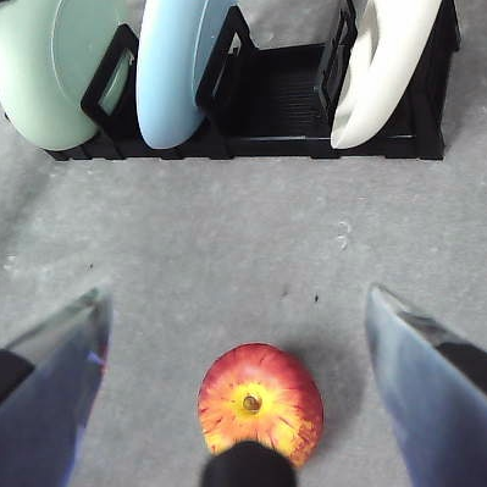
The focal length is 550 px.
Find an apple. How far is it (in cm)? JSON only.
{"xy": [259, 394], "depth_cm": 30.5}
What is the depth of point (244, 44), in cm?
50.6
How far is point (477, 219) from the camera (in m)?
0.365
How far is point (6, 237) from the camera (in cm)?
56.2
